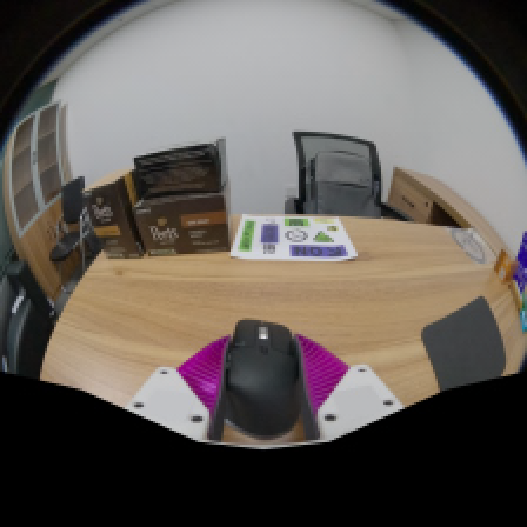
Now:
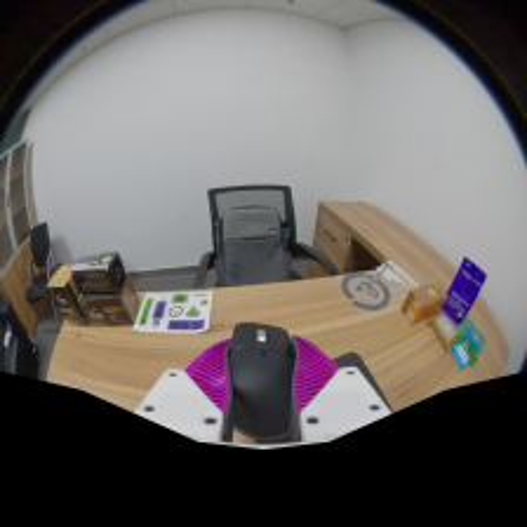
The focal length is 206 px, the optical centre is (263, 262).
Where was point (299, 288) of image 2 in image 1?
[422, 229]
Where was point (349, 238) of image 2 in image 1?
[430, 204]
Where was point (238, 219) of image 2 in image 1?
[332, 162]
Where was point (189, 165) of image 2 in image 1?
[256, 118]
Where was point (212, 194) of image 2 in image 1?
[299, 136]
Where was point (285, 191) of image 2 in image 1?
[370, 147]
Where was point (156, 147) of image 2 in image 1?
[219, 97]
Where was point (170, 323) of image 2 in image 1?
[293, 248]
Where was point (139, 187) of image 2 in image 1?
[198, 137]
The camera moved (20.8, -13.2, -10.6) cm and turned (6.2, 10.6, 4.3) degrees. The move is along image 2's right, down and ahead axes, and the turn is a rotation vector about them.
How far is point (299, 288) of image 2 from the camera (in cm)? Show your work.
Same point in image 1: (422, 229)
Lens distortion: too large to triangulate
Depth ≈ 56.9 cm
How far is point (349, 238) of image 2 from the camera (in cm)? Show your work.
Same point in image 1: (430, 204)
Lens distortion: too large to triangulate
Depth ≈ 98.9 cm
